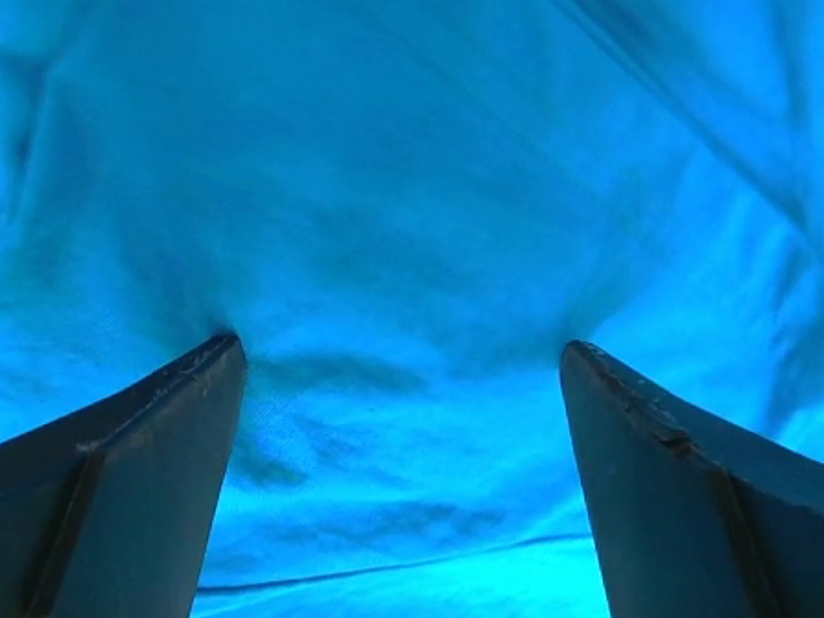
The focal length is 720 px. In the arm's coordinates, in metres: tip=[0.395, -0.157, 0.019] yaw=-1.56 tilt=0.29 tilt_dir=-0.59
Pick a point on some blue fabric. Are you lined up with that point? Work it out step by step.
Blue fabric: at (417, 98)
Where the gripper would land: (394, 342)
Error right in the picture ~ 0.006 m
Error up in the picture ~ 0.052 m
Picture right, in the arm's axes = (cos(yaw), sin(yaw)) = (cos(-1.56), sin(-1.56)) = (0.011, -1.000)
Picture up, in the arm's axes = (-sin(yaw), cos(yaw)) = (1.000, 0.011)
Move = error right * picture right + error up * picture up = 0.006 * (0.011, -1.000) + 0.052 * (1.000, 0.011) = (0.052, -0.005) m
Goal = tip + move = (0.395, -0.157) + (0.052, -0.005) = (0.447, -0.162) m
Distance to move = sqrt(0.052**2 + (-0.005)**2) = 0.052 m
Lined up (within 0.02 m)? 0.052 >= 0.02, so no
